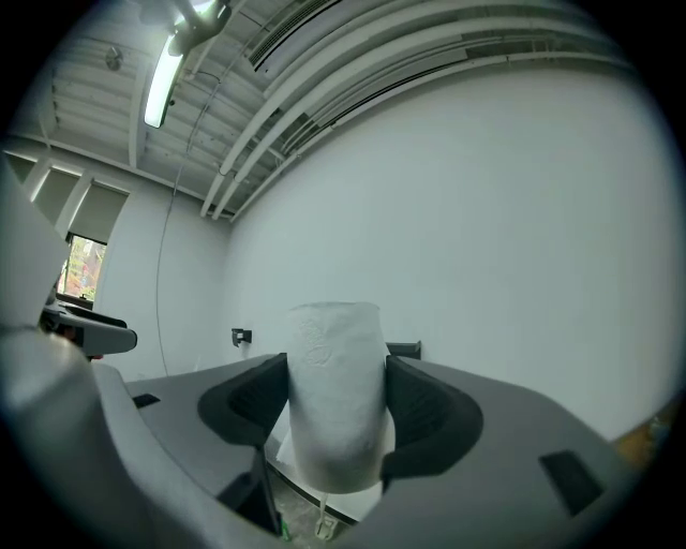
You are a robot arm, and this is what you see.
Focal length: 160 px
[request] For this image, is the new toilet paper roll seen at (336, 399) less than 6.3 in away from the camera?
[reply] yes
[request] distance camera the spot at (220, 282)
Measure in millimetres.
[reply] 1912 mm
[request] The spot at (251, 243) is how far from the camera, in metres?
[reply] 1.48 m
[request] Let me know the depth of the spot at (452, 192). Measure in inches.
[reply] 20 in
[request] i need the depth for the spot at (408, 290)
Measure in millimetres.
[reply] 531 mm
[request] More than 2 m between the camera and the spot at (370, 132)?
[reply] no
